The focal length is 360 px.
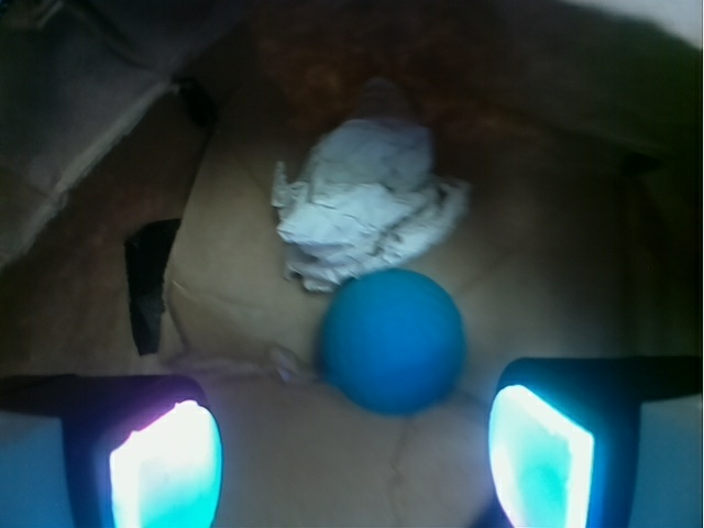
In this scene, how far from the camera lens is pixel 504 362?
119 millimetres

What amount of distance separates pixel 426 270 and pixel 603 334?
6.3 centimetres

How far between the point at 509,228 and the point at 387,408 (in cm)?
7.6

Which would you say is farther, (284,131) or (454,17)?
(284,131)

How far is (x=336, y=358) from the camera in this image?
9.5 centimetres

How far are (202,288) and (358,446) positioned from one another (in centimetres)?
7.7

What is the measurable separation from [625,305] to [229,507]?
15.3 centimetres

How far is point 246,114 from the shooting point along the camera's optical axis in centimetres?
13.7

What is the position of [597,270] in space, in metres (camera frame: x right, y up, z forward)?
(0.089, 0.000, 0.118)

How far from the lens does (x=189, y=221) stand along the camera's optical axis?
133mm

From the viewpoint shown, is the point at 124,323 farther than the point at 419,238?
Yes

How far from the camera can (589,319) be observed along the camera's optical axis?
0.12m

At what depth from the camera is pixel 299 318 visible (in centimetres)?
12.4

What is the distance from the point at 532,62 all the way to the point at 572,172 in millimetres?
44

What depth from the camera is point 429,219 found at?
3.74 inches

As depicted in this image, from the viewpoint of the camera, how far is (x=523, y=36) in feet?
0.30

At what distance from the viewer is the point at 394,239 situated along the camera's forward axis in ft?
0.31

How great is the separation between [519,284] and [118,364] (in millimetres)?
144

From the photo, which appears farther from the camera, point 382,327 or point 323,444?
point 323,444

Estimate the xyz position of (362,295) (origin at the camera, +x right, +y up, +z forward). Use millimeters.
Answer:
(7, -7, 96)

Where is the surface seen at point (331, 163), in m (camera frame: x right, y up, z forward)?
(-0.001, 0.027, 0.092)
